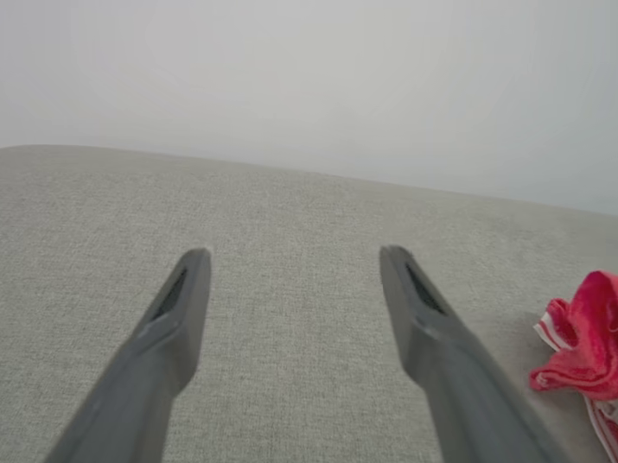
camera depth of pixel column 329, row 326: 27 cm
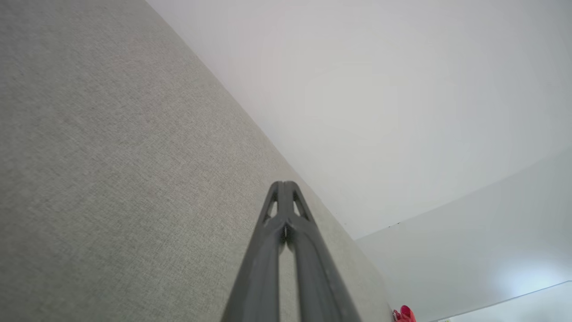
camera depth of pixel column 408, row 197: 72 cm
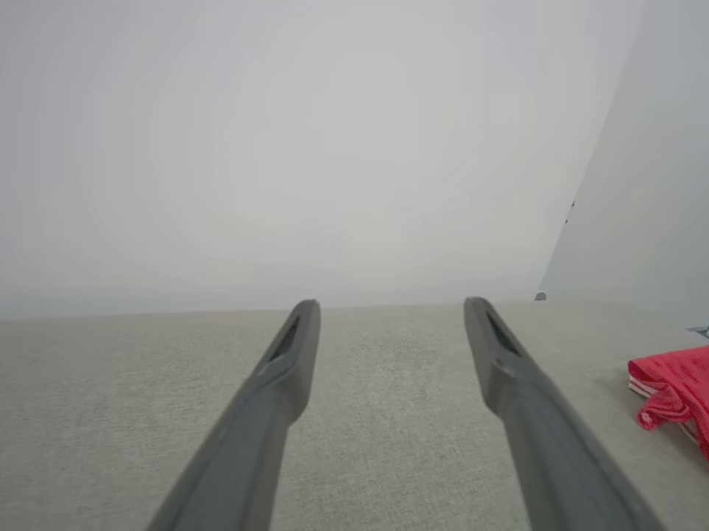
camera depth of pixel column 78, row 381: 28 cm
